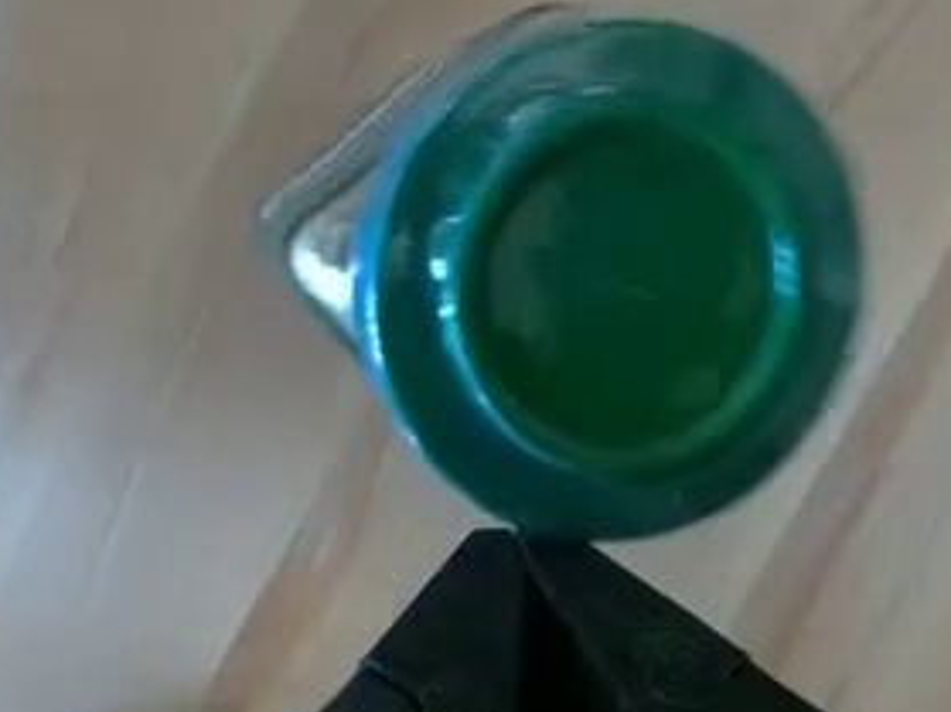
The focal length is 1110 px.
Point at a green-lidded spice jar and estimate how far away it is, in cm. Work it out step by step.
Pixel: (615, 315)
Endpoints: (399, 424), (812, 112)
Size in the image = sqrt((812 - 399)**2 + (424 - 112)**2) = 518 px
Real size ~ 4.4 cm
Distance = focal length * real size / size in the image = 1110 * 4.4 / 518 = 9.4 cm
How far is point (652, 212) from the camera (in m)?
0.089
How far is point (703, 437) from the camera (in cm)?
9.4
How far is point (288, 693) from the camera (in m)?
0.209
